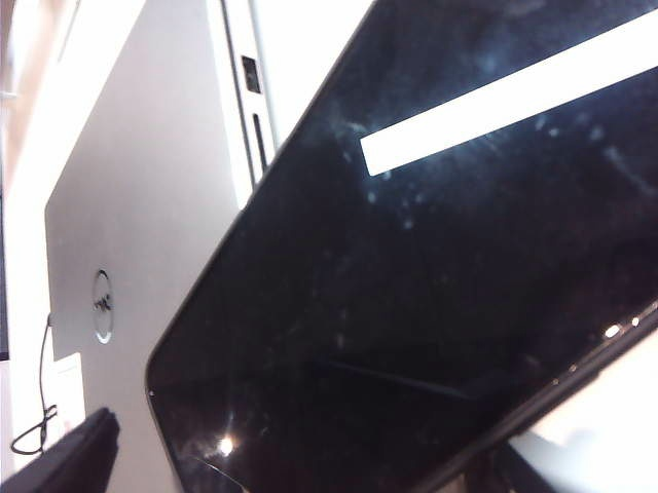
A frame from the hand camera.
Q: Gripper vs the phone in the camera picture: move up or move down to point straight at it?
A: Up.
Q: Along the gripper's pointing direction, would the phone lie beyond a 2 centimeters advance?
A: No.
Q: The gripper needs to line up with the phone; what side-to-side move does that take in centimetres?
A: Right 1.8 centimeters.
